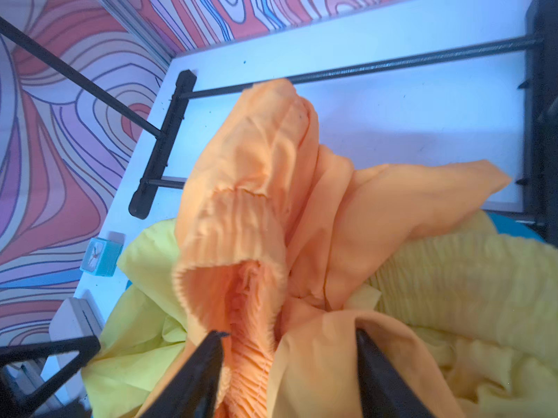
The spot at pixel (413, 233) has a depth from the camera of 0.136 metres.
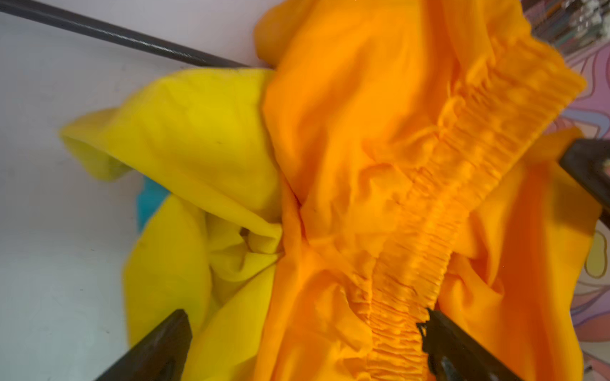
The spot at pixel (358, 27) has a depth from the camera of 0.136 metres.
